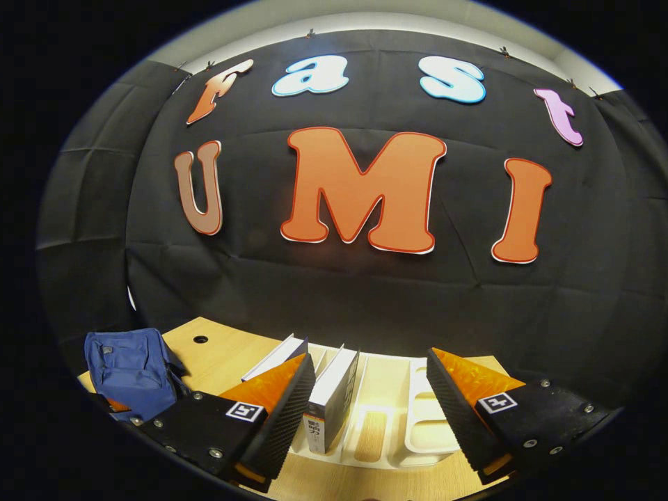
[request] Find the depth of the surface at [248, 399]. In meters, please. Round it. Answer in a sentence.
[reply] The distance from the camera to the surface at [248, 399] is 0.08 m.
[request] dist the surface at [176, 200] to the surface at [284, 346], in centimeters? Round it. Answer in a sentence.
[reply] The direct distance between the surface at [176, 200] and the surface at [284, 346] works out to 62 cm.
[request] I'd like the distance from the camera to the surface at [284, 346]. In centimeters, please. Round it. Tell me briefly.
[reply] The depth of the surface at [284, 346] is 31 cm.
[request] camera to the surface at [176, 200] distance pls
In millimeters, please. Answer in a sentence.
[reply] Relative to the camera, the surface at [176, 200] sits at a depth of 577 mm.
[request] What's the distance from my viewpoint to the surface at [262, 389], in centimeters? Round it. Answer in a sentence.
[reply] The surface at [262, 389] appears at a camera distance of 9 cm.
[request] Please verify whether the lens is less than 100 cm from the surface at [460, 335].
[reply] yep
